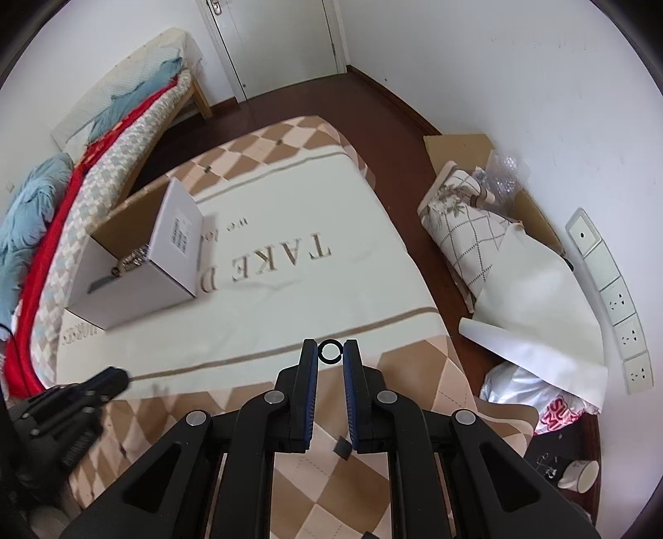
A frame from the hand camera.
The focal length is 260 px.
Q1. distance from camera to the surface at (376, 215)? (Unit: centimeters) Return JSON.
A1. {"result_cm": 24.1}

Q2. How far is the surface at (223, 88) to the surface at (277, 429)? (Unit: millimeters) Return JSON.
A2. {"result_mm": 2300}

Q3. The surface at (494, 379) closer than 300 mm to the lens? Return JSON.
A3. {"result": false}

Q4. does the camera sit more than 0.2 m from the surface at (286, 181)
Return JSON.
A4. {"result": true}

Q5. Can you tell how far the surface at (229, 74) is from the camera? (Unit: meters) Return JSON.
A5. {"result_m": 1.384}

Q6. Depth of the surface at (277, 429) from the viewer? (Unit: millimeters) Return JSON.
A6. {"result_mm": 65}

